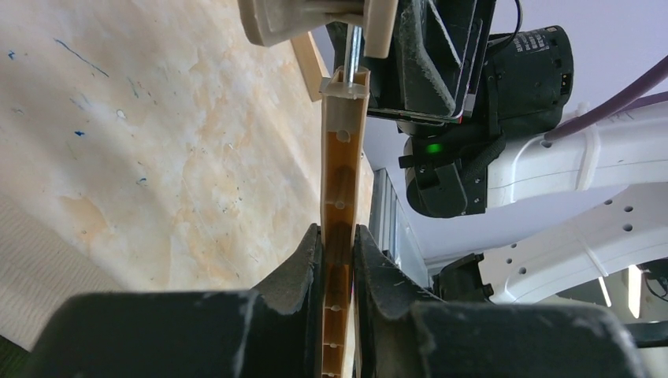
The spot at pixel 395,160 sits 690 mm from the camera.
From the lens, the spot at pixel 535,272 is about 365 mm away.
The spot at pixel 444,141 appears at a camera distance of 265 mm.
